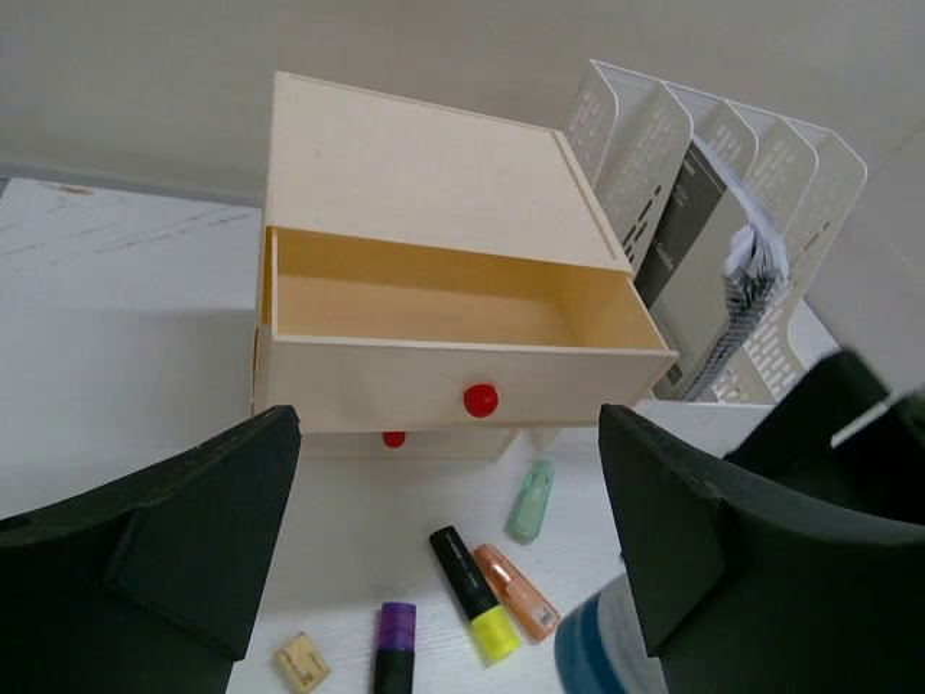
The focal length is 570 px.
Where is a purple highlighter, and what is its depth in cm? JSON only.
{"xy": [393, 647], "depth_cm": 38.9}
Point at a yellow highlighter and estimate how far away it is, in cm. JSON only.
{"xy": [473, 593], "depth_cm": 43.1}
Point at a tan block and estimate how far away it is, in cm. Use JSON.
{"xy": [302, 660], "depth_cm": 37.0}
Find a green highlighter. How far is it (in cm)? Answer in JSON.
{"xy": [531, 500], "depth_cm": 50.7}
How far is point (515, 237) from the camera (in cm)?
35.1
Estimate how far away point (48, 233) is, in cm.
54.1
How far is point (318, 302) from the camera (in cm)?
35.4
